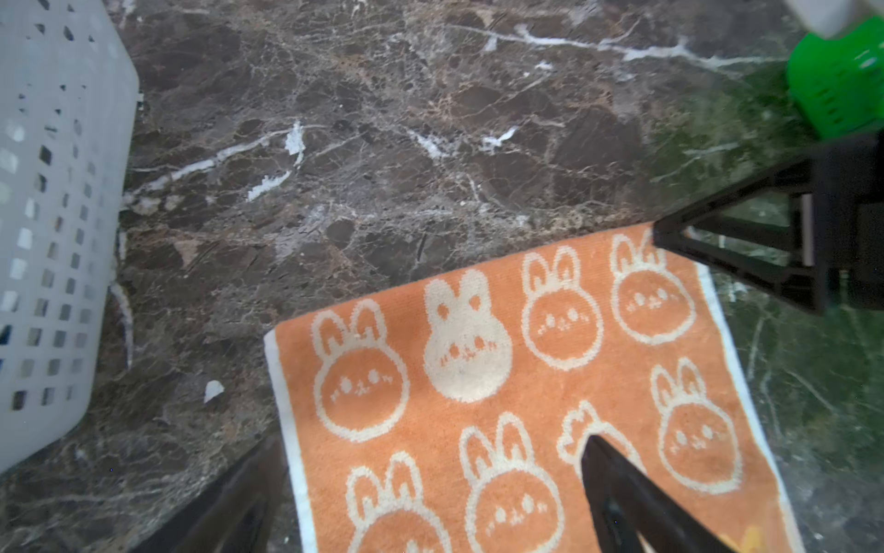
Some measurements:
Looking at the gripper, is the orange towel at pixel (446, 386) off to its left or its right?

right

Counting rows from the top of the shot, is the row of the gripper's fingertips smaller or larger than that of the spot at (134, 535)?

Smaller.

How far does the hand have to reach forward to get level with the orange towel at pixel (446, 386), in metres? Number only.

0.063

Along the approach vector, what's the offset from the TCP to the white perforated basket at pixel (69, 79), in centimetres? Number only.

9.4

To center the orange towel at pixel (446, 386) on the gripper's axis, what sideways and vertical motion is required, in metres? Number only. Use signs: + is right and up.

0.010, -0.038

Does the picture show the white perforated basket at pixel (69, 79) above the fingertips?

Yes.

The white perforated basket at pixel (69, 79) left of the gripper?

Yes.

